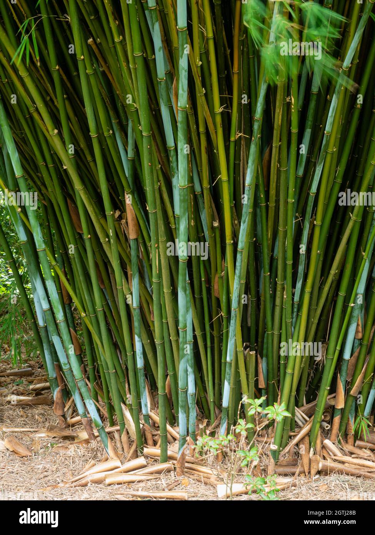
- Give me a length estimate for the fallen bamboo sheath on ground near [246, 490].
- Maybe 0.32 metres.
- How far away does the fallen bamboo sheath on ground near [246, 490] sit from the point where this was shot?
- Maybe 2.76 metres.
